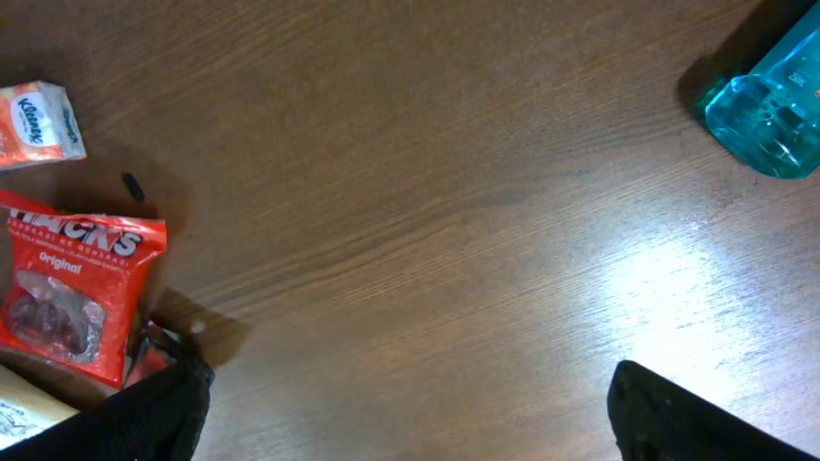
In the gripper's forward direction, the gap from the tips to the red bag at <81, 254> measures 0.196 m.
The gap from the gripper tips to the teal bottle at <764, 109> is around 0.311 m.
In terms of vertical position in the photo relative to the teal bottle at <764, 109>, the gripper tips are further down.
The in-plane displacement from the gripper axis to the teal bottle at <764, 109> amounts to 0.231 m to the right and 0.031 m up.
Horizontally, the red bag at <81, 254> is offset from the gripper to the left.
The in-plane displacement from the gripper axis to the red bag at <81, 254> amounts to 0.242 m to the left and 0.072 m down.
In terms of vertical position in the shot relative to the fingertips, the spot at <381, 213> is further up.
